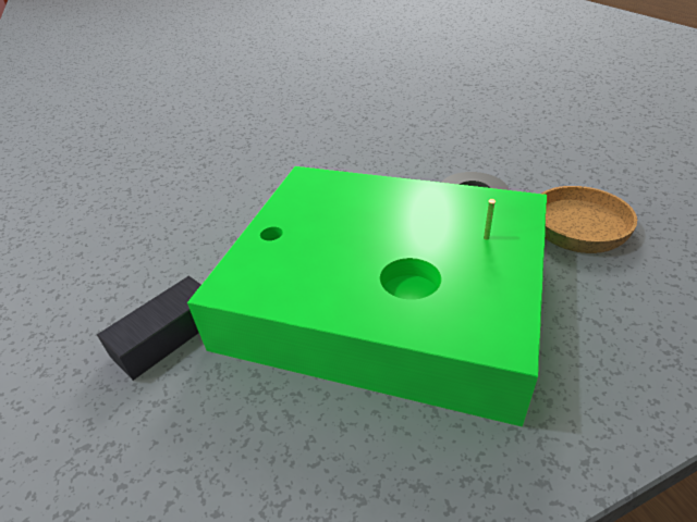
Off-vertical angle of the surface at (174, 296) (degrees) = 90
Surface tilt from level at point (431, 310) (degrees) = 0
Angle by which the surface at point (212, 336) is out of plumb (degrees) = 0
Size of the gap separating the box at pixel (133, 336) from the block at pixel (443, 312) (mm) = 6
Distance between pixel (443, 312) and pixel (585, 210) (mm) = 230
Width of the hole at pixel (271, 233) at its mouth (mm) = 18
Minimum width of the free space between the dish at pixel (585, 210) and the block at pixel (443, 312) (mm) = 7
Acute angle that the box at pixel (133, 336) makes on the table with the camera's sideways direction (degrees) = 48
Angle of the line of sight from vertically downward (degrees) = 49
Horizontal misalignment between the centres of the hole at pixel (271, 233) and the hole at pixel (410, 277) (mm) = 116
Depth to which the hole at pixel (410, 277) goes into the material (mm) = 17
